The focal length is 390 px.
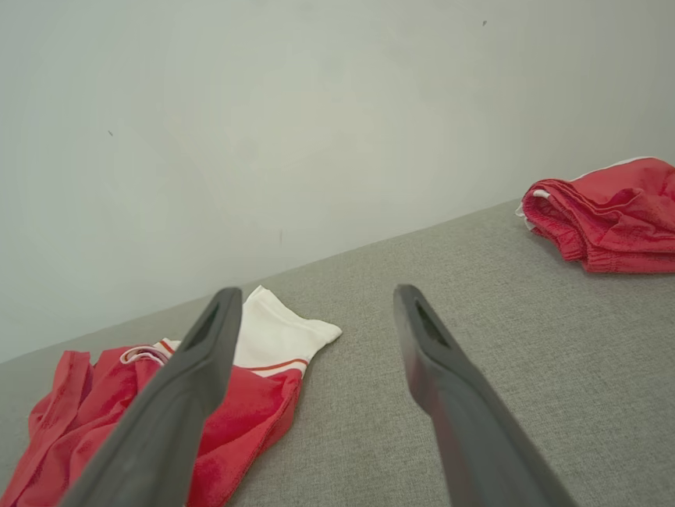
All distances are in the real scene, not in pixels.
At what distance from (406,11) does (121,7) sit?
388mm

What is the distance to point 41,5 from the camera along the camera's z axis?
50.8cm

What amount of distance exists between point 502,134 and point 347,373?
0.46 meters

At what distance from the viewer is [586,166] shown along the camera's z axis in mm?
584

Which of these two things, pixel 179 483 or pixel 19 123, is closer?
pixel 179 483

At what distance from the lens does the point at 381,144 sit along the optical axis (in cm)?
57.8

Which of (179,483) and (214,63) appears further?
(214,63)

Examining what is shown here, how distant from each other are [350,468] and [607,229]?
241mm

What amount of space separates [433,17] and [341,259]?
348 mm

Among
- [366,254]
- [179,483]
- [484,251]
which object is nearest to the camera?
[179,483]

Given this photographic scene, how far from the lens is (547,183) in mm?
333

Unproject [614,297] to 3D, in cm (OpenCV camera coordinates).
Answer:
(19.1, 3.0, 26.4)

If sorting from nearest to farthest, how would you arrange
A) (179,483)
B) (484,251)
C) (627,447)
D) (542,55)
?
(179,483) → (627,447) → (484,251) → (542,55)

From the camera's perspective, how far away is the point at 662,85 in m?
0.54

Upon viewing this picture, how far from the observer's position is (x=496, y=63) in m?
0.53

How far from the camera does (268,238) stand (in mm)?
642

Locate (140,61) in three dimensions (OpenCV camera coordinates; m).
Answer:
(-0.281, -0.275, 0.537)

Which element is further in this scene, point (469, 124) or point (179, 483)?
point (469, 124)

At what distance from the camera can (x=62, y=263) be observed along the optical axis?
2.183 feet

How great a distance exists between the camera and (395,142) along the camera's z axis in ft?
1.89

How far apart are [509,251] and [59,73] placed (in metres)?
0.65

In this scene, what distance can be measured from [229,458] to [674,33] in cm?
72.9

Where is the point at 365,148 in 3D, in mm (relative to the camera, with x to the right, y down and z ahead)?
(42, -157, 582)
